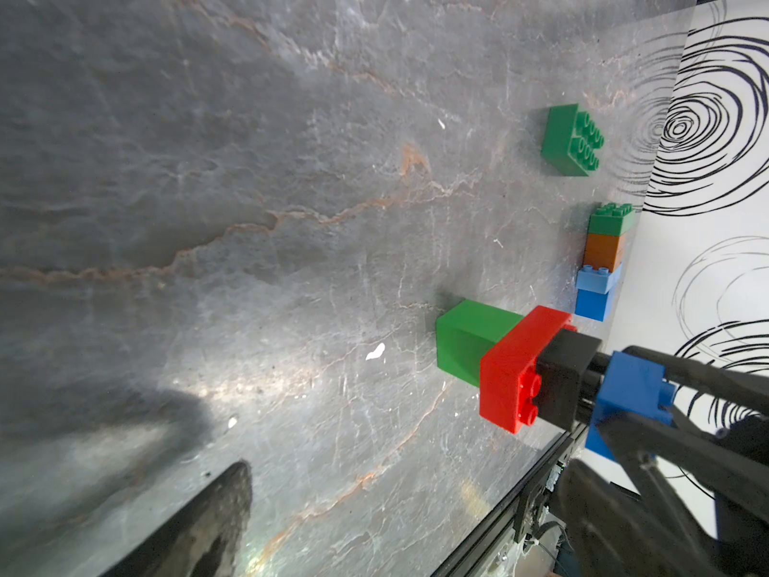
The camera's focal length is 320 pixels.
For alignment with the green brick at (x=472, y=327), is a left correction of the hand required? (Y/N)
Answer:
N
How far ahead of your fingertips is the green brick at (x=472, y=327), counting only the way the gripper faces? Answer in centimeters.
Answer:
8.2
